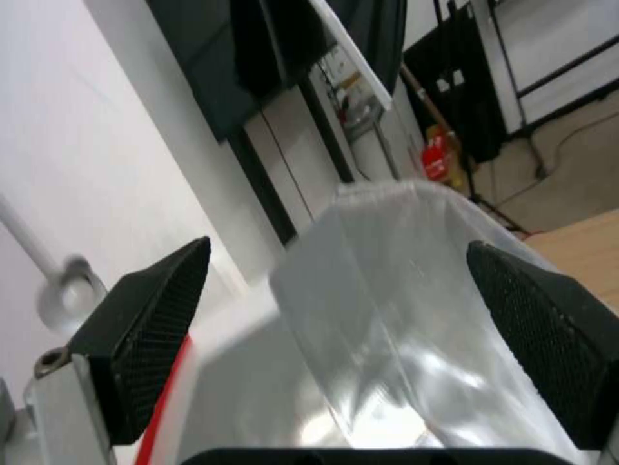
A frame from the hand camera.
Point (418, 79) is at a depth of 2331 mm.
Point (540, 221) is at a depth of 1664 mm.
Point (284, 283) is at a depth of 309 mm.
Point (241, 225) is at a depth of 898 mm.
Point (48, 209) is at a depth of 1049 mm.
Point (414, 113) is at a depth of 2416 mm.
